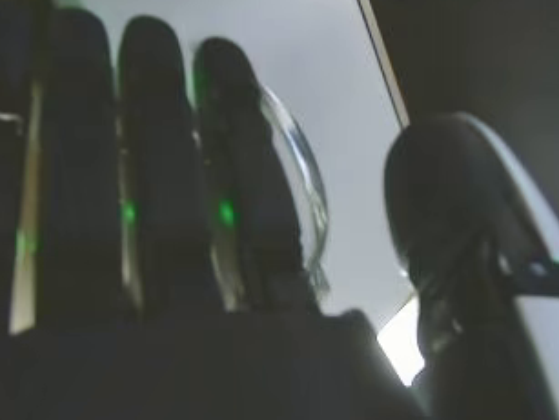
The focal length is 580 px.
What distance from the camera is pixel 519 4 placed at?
2.745 ft

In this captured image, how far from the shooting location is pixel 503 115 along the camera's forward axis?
0.898 m

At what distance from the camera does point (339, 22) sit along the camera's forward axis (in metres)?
0.412

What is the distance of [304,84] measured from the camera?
0.359 meters

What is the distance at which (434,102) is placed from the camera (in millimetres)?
944

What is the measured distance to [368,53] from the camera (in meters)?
0.444

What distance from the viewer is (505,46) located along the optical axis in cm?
86.4
